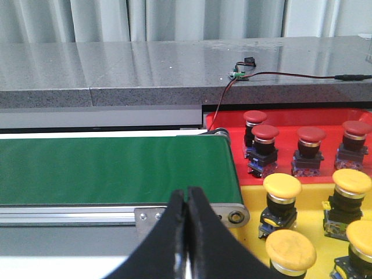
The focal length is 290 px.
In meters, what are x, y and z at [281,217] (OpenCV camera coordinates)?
(0.103, 0.089, 0.304)

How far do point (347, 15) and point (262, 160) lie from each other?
988 millimetres

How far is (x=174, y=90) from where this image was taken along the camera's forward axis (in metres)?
0.56

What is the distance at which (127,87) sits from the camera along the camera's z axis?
0.56 metres

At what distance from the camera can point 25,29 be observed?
4.169ft

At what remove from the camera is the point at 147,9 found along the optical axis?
118.3 centimetres

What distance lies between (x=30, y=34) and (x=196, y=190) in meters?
1.38

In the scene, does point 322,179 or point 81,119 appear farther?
point 81,119

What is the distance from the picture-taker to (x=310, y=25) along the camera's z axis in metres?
1.14

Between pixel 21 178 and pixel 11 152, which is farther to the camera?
pixel 11 152

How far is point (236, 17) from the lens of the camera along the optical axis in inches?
48.89

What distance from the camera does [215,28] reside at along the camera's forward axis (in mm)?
1279

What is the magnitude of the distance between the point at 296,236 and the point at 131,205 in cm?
15.5

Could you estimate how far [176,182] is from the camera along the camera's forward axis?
32.1cm

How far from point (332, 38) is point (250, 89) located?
0.71 m

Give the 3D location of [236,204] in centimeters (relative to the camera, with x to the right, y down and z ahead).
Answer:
(5.2, 7.1, 28.4)

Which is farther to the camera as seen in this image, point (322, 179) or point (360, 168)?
point (360, 168)
